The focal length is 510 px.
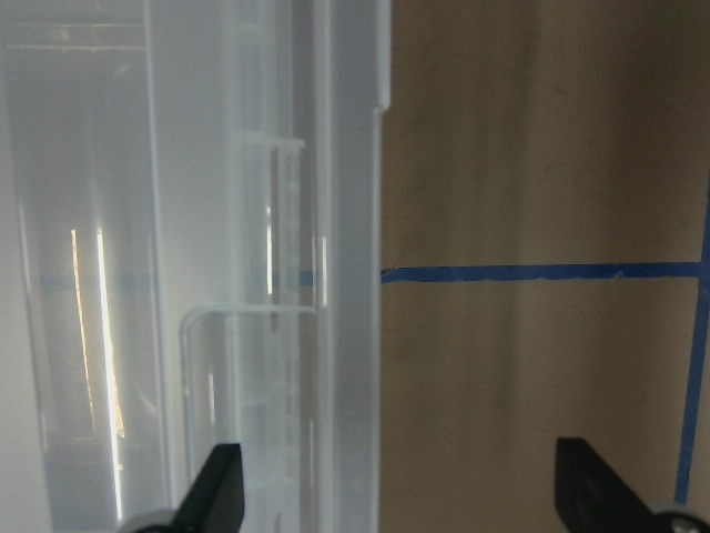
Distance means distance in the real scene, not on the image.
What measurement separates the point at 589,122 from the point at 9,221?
0.35 meters

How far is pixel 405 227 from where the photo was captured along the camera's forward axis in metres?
0.33

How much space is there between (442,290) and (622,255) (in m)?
0.12

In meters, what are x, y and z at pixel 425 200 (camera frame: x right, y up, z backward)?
(0.040, 0.040, -0.326)

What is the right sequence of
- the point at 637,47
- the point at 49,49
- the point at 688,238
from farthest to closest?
the point at 688,238 → the point at 637,47 → the point at 49,49

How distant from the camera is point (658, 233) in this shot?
13.33 inches

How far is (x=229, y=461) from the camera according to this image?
0.441 ft

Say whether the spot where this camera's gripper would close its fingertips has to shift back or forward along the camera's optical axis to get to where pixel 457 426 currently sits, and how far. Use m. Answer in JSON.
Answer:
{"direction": "forward", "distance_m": 0.194}

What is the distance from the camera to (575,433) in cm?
36.0

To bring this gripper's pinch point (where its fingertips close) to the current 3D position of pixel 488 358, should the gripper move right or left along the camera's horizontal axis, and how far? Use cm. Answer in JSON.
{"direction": "right", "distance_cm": 7.5}

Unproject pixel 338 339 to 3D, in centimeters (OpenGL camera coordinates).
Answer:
(-1.5, -5.0, -33.7)

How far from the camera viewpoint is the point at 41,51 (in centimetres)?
27.5

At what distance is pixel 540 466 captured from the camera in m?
0.36

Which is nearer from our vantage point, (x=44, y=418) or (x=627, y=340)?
(x=44, y=418)

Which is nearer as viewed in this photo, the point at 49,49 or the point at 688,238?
the point at 49,49

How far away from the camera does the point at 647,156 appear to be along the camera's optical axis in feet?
1.08

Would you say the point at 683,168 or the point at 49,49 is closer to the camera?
the point at 49,49

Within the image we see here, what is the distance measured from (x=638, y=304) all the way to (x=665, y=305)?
0.02 metres

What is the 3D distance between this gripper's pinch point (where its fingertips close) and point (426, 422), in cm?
20.1

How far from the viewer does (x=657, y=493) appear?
1.221ft

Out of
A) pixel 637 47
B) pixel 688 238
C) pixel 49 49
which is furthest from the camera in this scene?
pixel 688 238

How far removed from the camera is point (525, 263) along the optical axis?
1.105ft

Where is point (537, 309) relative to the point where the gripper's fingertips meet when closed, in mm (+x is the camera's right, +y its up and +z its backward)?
(107, 29, -183)

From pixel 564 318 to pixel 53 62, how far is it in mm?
343

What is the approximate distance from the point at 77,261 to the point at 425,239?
0.21 metres

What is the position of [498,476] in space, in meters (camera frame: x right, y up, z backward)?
(0.097, -0.151, -0.362)

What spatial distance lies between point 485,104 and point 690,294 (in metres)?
0.19
